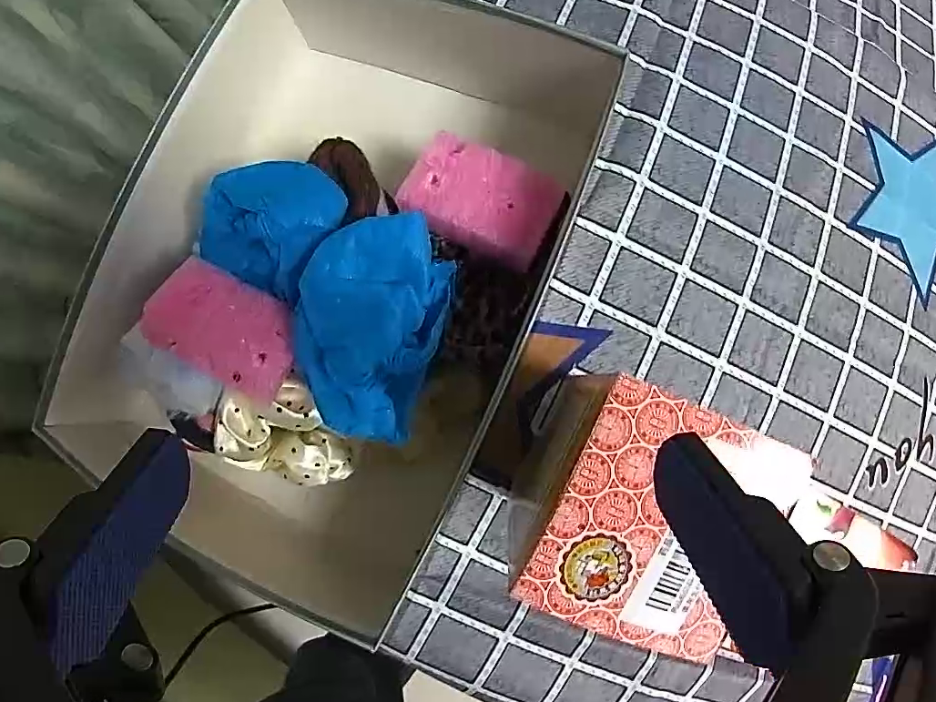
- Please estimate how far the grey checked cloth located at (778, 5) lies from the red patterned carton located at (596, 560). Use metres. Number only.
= 0.384
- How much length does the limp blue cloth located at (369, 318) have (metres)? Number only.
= 0.091
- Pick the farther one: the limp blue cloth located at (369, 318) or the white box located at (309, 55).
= white box
